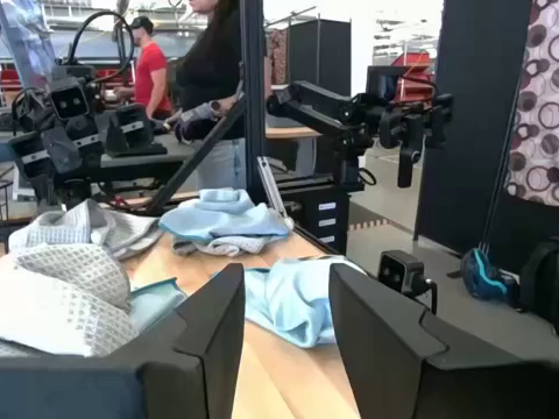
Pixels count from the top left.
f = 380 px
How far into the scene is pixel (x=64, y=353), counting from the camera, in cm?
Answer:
25.6 cm
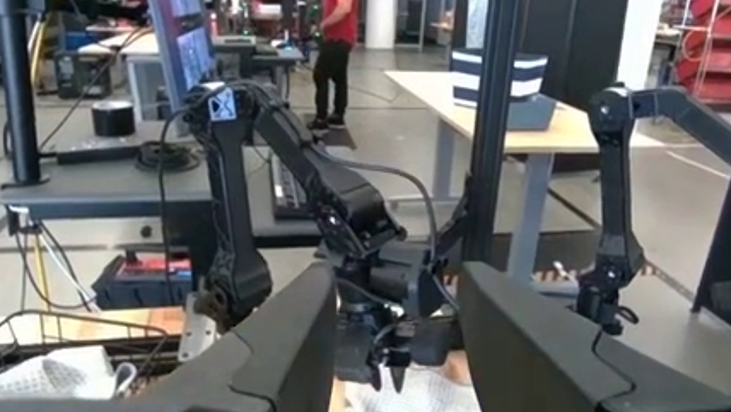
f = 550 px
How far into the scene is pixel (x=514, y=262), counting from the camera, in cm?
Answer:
260.5 cm
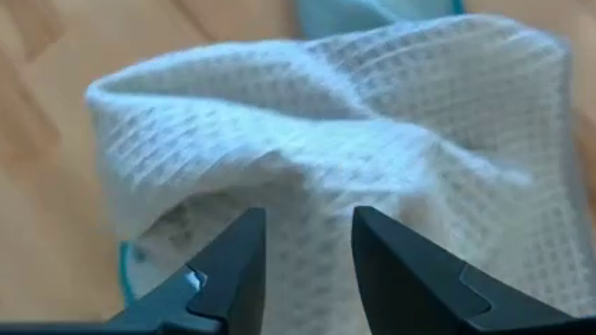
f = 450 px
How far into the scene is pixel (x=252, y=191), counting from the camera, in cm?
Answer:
13.7 cm
